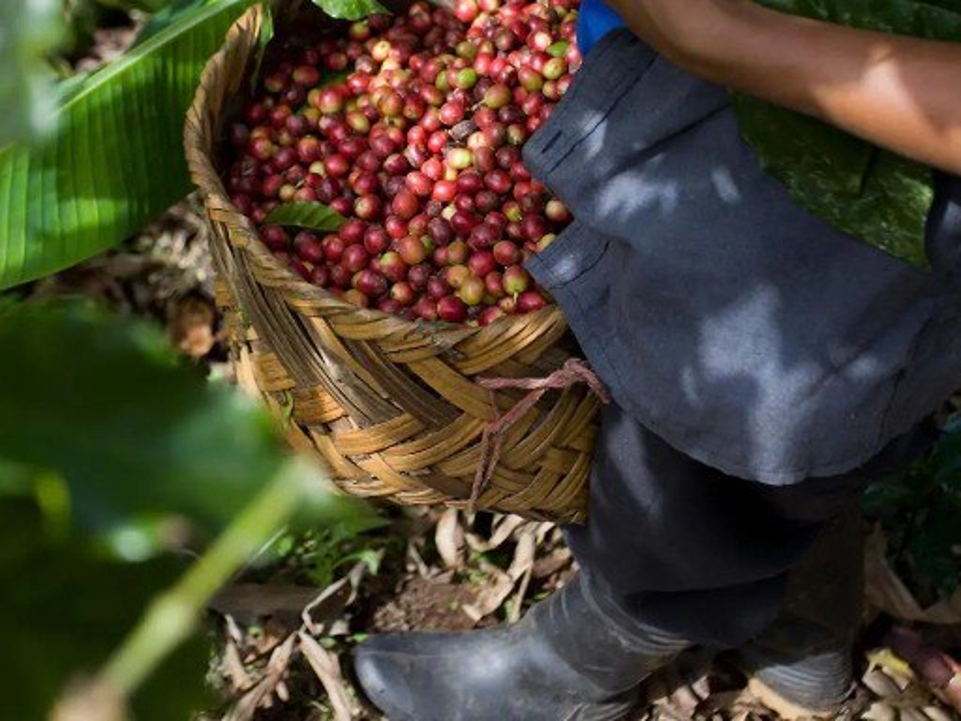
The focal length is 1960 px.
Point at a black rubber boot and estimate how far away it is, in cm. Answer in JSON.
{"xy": [815, 626], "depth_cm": 153.2}
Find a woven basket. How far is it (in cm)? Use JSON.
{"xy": [383, 359], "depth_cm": 131.1}
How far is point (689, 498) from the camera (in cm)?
132.3
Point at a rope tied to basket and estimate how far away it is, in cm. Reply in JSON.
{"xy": [522, 408], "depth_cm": 132.0}
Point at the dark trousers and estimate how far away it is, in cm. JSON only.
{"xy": [706, 530], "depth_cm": 133.4}
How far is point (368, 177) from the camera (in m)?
1.53
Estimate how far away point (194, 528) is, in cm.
71.9
